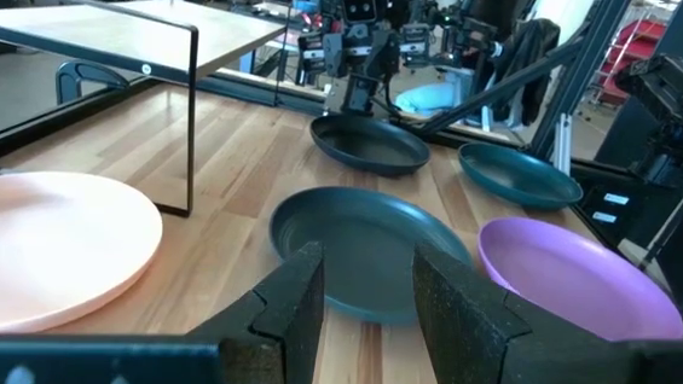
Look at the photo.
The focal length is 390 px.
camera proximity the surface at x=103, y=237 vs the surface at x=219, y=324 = surface at x=219, y=324
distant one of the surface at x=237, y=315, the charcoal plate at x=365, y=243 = charcoal plate at x=365, y=243
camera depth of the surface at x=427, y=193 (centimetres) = 55.7
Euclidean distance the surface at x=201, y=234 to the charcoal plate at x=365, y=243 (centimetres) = 16.4
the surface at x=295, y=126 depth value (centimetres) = 68.0
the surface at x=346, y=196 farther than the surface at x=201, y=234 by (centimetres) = 8.1
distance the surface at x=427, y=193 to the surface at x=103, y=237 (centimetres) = 39.8
